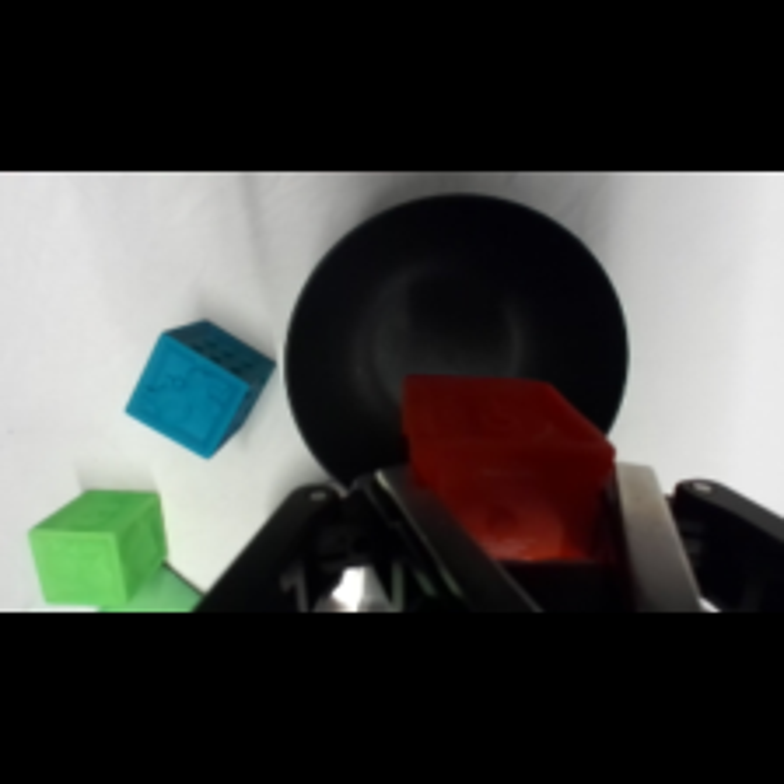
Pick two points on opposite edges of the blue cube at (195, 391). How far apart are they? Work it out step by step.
Physical size ≈ 6.7 cm
Opposite edges: (170, 435), (227, 338)
Apparent size = √((227 - 170)² + (435 - 338)²) = 113 px
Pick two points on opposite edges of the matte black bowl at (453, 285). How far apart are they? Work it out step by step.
Physical size ≈ 16.8 cm
Opposite edges: (290, 363), (615, 293)
Apparent size = √((615 - 290)² + (363 - 293)²) = 332 px
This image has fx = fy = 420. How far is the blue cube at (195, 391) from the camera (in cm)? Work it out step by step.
Distance = focal length × physical size / apparent size = 420 × 6.7 / 113 = 24.9 cm
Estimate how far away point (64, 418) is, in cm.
30.2
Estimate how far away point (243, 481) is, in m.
0.307
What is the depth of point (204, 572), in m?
0.329
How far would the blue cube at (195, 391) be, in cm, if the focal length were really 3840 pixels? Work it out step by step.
Distance = focal length × physical size / apparent size = 3840 × 6.7 / 113 = 227.7 cm
